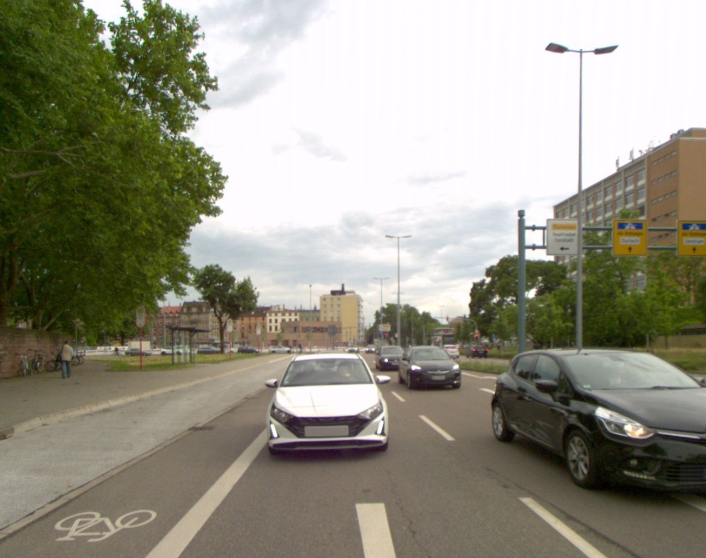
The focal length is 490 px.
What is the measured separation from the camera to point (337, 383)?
9533mm

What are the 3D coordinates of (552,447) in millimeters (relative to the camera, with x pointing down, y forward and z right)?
(1905, 5409, 2247)

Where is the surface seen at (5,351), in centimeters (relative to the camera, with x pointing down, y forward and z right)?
(299, 1947, -1433)

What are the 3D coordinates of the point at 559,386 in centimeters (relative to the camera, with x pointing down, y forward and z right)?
(129, 585, 246)

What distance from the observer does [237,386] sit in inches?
797

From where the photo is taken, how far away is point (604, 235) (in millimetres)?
56951

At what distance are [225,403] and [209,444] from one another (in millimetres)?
6469

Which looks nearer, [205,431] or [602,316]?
[205,431]

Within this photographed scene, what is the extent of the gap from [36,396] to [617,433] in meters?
15.4

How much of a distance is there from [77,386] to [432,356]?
1322 centimetres

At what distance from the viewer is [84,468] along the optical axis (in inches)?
265

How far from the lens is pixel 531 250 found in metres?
24.3

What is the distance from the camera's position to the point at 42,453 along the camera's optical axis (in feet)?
24.8

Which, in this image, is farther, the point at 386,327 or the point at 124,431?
the point at 386,327

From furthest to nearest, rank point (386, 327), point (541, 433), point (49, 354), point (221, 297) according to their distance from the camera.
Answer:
point (386, 327) → point (221, 297) → point (49, 354) → point (541, 433)

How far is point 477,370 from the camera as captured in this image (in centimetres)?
2516

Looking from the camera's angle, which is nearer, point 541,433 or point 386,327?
point 541,433

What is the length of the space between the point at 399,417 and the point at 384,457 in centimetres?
452

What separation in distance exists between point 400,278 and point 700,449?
45.9 metres

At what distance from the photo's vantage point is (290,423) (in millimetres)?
6363

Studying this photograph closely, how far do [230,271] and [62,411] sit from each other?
4879 cm

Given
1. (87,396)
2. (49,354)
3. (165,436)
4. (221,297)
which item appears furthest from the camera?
(221,297)

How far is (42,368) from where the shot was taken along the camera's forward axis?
23.1 meters
